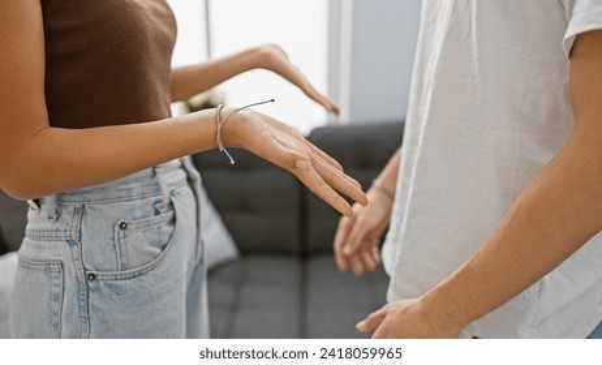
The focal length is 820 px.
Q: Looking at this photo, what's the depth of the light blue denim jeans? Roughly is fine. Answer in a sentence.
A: From where the picture was taken, the light blue denim jeans is about 99 cm away.
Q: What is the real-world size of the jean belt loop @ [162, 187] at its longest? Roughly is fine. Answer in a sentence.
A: The estimated length of the jean belt loop @ [162, 187] is 5 cm.
